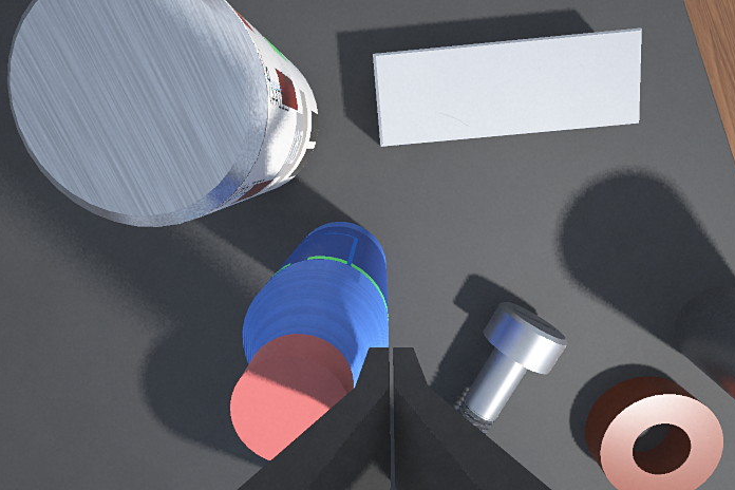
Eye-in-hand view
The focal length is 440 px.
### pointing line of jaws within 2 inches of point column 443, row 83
No

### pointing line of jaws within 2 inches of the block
No

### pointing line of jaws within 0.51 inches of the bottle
No

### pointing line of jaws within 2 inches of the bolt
No

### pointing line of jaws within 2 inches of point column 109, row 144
No

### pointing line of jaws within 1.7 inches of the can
No

